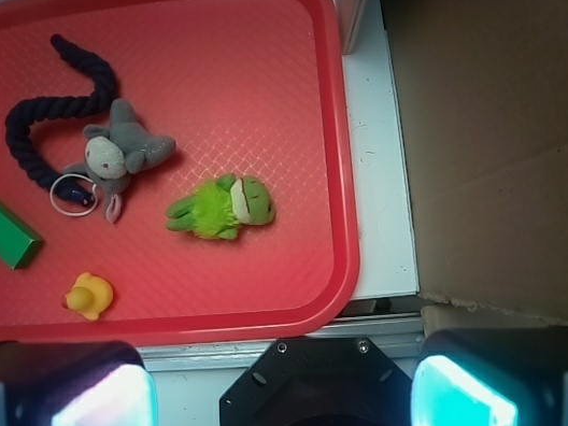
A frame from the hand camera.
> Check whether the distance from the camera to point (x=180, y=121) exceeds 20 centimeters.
Yes
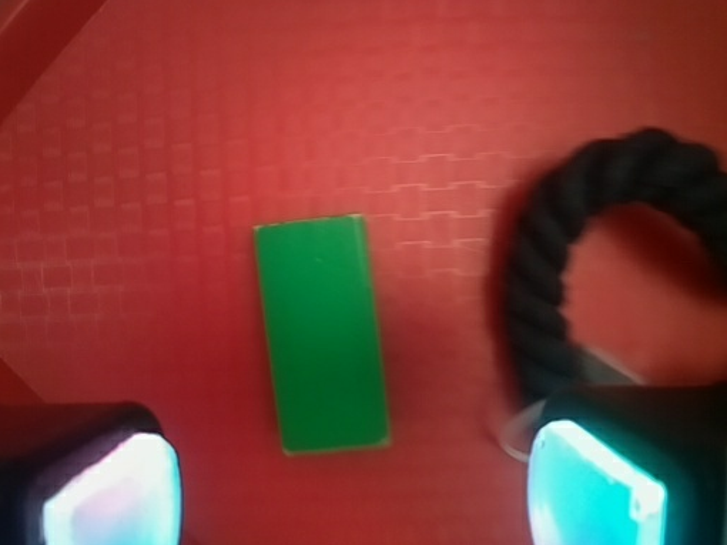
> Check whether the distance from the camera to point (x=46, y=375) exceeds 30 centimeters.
No
